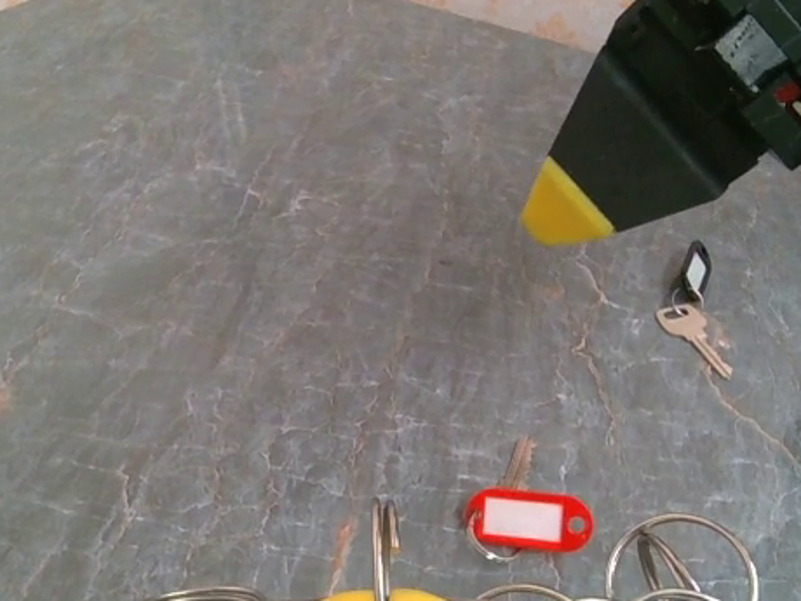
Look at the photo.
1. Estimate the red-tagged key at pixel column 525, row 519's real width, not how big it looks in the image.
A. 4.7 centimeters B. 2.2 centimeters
B
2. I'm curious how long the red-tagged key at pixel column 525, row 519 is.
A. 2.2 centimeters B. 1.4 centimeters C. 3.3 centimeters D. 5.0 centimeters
D
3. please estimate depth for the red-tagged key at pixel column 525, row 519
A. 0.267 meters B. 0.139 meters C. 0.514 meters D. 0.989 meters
A
